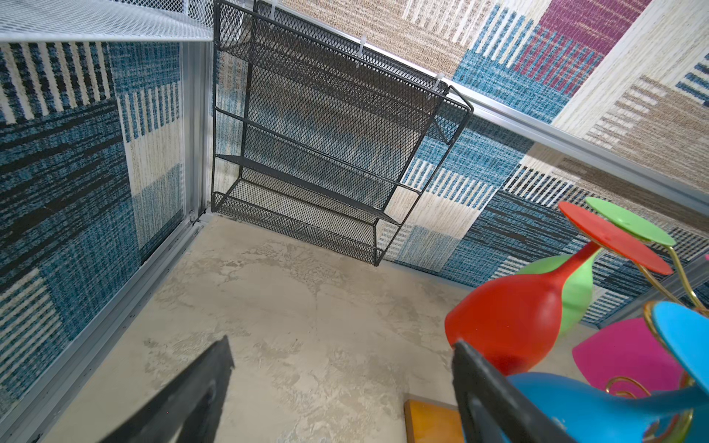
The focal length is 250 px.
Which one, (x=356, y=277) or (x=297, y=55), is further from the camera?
(x=356, y=277)

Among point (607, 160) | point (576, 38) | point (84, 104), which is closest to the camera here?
point (84, 104)

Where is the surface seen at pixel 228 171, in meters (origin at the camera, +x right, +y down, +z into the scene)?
(-0.239, -0.086, 0.530)

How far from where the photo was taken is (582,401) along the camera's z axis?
0.542ft

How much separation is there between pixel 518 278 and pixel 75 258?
51.9 centimetres

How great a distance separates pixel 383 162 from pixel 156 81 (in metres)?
0.405

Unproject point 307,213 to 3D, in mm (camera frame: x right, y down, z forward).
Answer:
(-73, -1, 548)

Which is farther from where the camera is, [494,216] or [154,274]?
[494,216]

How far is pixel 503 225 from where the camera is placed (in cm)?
60.3

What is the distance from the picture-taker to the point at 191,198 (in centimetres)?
56.2

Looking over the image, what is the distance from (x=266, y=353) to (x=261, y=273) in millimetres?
143

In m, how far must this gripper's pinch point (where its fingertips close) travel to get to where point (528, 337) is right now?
0.222

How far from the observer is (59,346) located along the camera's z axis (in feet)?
1.091

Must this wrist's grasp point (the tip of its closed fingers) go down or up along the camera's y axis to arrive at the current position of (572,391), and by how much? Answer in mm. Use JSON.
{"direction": "down", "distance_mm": 64}

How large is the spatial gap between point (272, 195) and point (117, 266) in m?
0.279

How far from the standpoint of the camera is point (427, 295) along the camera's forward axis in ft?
1.932

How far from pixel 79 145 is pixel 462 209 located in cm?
66.0

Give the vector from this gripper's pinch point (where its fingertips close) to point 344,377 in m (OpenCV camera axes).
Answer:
(0.007, 0.187, 0.293)

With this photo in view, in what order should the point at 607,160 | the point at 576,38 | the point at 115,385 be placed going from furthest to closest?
the point at 607,160
the point at 576,38
the point at 115,385

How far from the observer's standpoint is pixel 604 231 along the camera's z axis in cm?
19.2

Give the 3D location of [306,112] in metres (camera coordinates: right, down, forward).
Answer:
(-0.066, -0.183, 0.477)

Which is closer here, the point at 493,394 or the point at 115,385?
the point at 493,394

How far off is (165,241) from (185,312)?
7.76 inches

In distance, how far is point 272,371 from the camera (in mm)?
360

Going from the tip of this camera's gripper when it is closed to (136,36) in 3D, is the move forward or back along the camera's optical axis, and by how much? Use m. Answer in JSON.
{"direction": "forward", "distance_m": 0.096}

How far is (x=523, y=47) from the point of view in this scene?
0.405m

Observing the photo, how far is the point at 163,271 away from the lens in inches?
16.75
